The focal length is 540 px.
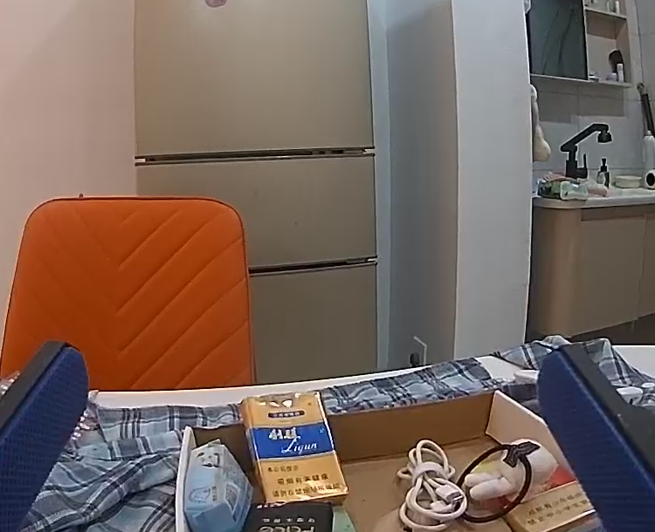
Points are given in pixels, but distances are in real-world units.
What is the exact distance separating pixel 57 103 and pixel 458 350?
1.355 m

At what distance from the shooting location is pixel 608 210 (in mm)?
1436

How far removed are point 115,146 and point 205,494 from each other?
1.411 m

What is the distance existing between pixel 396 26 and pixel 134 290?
126.8cm

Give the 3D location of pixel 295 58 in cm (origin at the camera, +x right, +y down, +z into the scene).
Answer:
(-6.7, -44.0, 108.2)

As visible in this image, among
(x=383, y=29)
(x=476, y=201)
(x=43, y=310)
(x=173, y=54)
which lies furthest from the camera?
(x=383, y=29)

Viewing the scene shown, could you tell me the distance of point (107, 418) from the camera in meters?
0.425

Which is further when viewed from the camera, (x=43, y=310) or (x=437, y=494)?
(x=43, y=310)

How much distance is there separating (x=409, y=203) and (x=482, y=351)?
498mm

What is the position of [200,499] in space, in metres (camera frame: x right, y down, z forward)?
(-0.066, 0.128, 0.266)

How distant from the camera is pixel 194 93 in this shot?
3.408 feet

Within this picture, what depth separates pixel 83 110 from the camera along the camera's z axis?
1.428 m

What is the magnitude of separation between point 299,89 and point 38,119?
86.2cm

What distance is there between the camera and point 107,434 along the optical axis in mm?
404

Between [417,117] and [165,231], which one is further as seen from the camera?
[417,117]

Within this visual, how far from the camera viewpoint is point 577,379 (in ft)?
0.327

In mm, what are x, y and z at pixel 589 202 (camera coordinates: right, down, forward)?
(751, -160, 1397)

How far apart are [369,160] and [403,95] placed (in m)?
0.518

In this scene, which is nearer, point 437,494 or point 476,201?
point 437,494

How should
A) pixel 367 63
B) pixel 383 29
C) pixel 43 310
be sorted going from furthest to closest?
1. pixel 383 29
2. pixel 367 63
3. pixel 43 310

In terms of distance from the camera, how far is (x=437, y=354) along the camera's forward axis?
150.2 centimetres

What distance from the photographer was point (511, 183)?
1360 millimetres

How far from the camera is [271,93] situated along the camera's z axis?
1082 mm
